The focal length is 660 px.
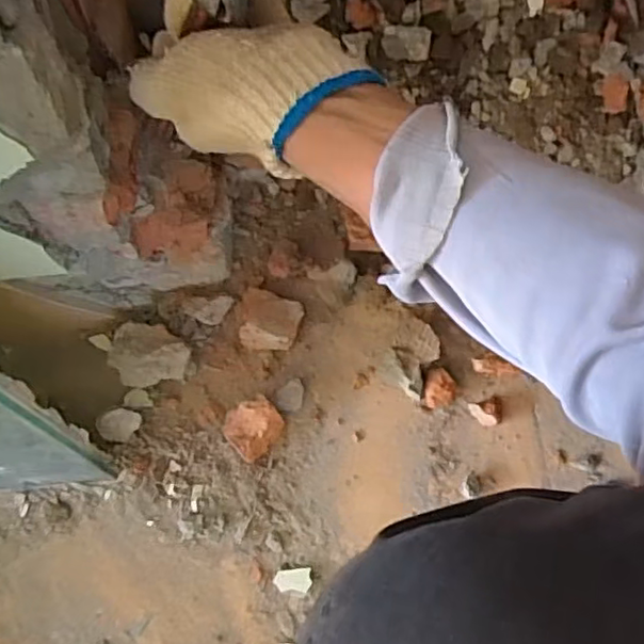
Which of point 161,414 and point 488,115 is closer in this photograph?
point 161,414

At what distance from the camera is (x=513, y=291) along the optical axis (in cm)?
25.3

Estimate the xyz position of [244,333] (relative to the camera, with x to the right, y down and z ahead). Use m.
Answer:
(-0.062, 0.009, 0.522)

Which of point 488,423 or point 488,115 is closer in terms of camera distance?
point 488,423

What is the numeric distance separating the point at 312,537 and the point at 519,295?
0.988ft

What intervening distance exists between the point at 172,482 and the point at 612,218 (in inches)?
14.75

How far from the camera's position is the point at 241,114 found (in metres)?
0.295

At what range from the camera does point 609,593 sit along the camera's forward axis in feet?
0.452

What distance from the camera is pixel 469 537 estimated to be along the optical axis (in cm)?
14.8

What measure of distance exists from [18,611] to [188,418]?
18.2 cm

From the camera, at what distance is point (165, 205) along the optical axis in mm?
488

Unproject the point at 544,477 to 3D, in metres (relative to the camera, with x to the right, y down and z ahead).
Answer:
(0.168, 0.117, 0.495)

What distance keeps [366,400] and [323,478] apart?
6.9cm

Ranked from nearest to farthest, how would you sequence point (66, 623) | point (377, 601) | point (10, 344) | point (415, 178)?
point (377, 601)
point (415, 178)
point (66, 623)
point (10, 344)

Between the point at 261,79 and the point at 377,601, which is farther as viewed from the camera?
the point at 261,79

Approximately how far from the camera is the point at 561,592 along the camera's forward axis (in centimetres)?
13.6

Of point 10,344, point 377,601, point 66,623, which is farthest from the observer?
point 10,344

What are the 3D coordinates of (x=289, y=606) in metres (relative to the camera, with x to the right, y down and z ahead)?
(-0.023, 0.205, 0.473)

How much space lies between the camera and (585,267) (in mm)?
237

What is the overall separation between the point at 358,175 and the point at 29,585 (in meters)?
0.400

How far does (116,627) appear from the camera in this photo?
47.1 cm

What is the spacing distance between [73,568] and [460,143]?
414 millimetres

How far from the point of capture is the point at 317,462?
505 mm
